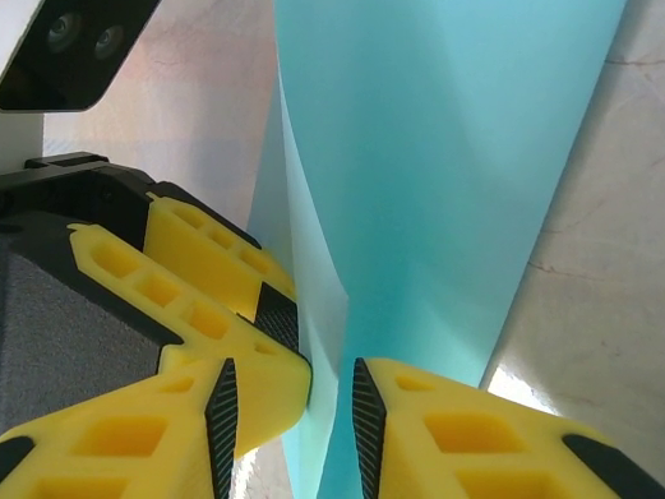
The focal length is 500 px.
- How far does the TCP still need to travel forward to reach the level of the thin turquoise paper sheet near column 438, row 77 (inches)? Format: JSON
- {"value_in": 1.5}
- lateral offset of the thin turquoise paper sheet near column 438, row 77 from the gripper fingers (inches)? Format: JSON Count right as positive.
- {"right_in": 1.2}
